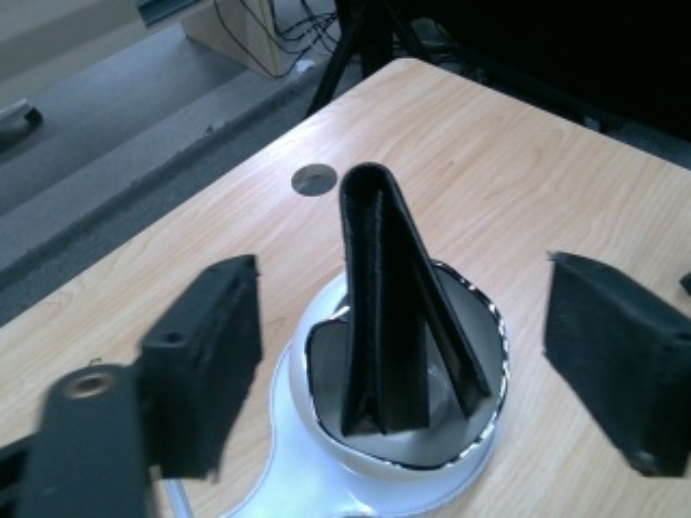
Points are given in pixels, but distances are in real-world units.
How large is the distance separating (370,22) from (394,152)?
2.580 ft

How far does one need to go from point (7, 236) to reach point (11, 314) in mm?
282

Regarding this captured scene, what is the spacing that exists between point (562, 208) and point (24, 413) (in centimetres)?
49.6

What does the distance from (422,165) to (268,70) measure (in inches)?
54.20

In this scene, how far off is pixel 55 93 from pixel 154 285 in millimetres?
1699

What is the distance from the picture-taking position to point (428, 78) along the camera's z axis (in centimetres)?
59.2

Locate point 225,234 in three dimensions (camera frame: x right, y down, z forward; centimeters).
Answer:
(-11.8, -2.5, 46.5)

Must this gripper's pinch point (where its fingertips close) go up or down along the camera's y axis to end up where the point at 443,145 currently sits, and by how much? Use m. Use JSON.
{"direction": "up", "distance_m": 0.132}

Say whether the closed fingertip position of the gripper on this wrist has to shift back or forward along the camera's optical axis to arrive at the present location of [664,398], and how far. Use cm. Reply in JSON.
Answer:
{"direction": "back", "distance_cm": 4.5}

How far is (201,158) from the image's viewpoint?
1.452m

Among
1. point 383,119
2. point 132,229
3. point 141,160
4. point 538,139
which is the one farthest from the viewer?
point 141,160

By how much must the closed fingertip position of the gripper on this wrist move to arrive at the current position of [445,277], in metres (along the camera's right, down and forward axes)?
(0.052, 0.004, 0.185)

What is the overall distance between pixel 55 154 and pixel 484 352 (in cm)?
164.6

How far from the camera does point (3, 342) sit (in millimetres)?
414

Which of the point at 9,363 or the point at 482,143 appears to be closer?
the point at 9,363

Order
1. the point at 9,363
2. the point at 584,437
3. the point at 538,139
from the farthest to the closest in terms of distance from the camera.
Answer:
1. the point at 538,139
2. the point at 9,363
3. the point at 584,437

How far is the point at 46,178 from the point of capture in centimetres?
145.7

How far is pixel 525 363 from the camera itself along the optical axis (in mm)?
356

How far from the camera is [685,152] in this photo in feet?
4.186

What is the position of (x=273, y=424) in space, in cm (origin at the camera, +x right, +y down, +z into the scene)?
(-5.2, 11.8, 33.6)

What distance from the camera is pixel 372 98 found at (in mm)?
578

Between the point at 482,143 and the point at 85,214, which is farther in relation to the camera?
the point at 85,214

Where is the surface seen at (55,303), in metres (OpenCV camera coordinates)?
(-0.266, 0.041, 0.434)

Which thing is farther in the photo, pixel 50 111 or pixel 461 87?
pixel 50 111

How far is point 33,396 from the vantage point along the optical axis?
0.380 m

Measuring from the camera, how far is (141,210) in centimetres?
134.1

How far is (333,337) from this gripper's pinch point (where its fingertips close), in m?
0.157
